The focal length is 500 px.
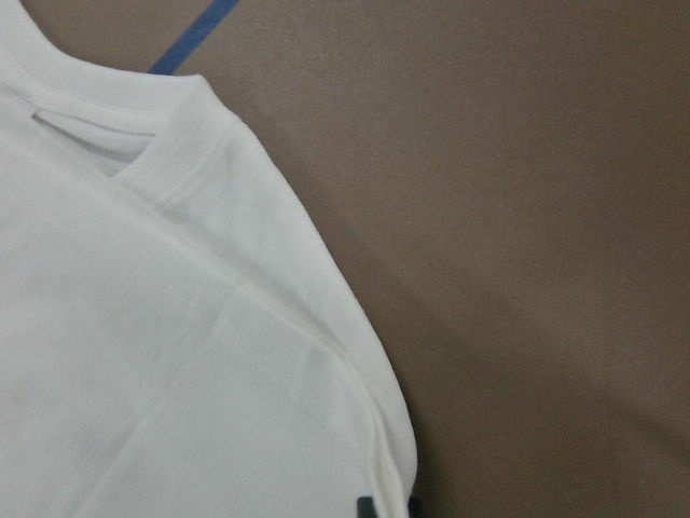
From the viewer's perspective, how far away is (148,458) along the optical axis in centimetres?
18.3

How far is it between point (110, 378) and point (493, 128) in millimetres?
172

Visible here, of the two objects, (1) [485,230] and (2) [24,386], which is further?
(2) [24,386]

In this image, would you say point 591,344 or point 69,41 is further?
point 69,41

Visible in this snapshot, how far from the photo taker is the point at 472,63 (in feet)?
0.613

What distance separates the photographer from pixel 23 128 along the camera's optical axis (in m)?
0.222

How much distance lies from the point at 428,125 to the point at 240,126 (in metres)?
0.073

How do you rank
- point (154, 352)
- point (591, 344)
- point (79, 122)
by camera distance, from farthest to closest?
point (79, 122) → point (154, 352) → point (591, 344)

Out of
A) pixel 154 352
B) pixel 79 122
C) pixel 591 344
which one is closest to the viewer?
pixel 591 344

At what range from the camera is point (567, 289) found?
167 millimetres

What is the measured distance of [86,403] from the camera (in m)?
0.191

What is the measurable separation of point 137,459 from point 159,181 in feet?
0.350

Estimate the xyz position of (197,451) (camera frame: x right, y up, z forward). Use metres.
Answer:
(-0.054, -0.070, 0.180)

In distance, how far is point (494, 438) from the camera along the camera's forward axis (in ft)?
0.537

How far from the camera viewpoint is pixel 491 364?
16.8cm

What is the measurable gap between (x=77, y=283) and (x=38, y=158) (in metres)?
0.062

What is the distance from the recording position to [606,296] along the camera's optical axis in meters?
0.164

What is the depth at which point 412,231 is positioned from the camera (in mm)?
181

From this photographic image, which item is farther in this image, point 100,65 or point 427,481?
point 100,65

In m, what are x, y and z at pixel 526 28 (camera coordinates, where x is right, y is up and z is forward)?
(0.067, 0.085, 0.185)

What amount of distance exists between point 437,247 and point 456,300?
20 millimetres

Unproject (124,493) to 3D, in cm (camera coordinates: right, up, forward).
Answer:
(-8.1, -8.7, 18.3)

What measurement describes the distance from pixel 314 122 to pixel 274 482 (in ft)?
0.439
